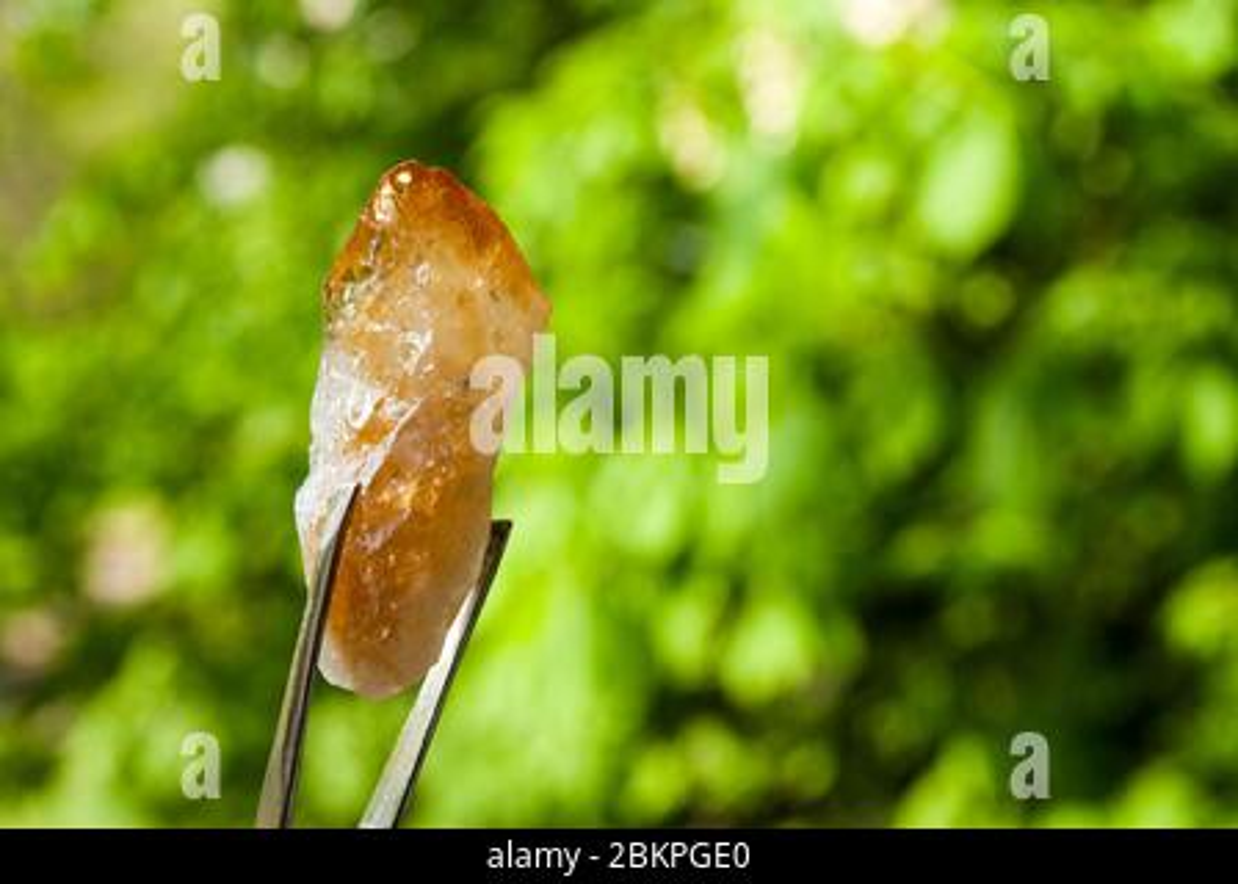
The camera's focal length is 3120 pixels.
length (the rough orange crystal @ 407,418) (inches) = 1.6
